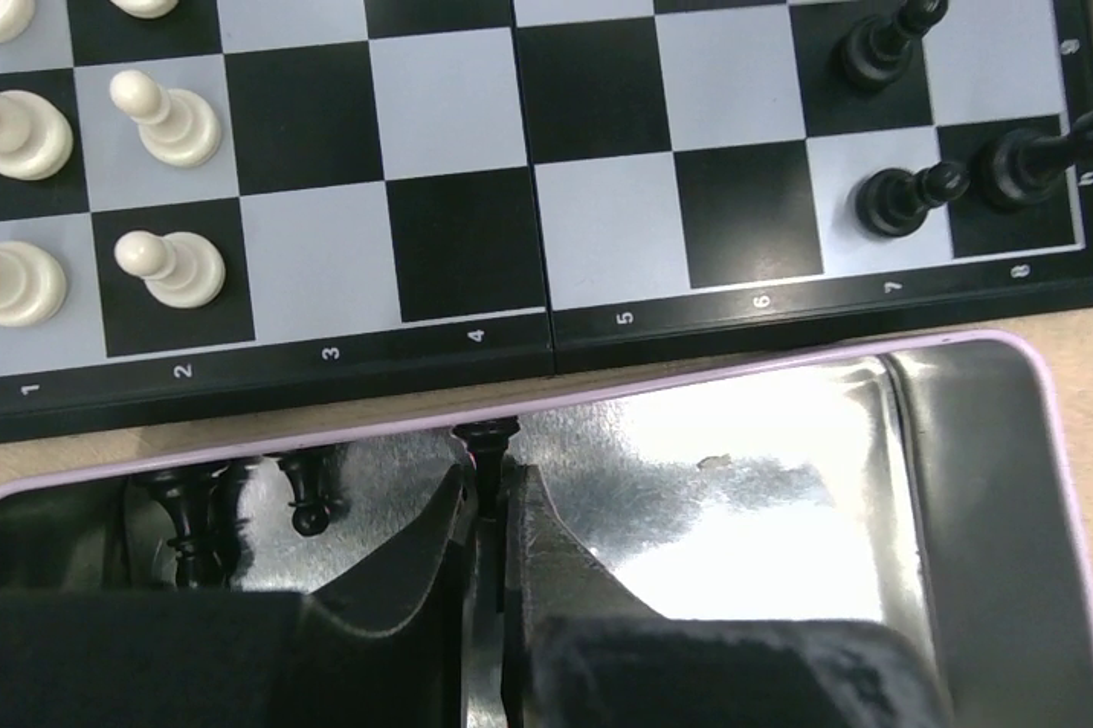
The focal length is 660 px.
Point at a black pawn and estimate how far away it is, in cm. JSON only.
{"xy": [896, 197], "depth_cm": 14.6}
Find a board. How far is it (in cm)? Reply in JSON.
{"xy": [524, 186], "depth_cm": 14.5}
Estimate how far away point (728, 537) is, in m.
0.161
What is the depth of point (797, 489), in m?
0.162
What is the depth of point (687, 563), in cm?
16.0
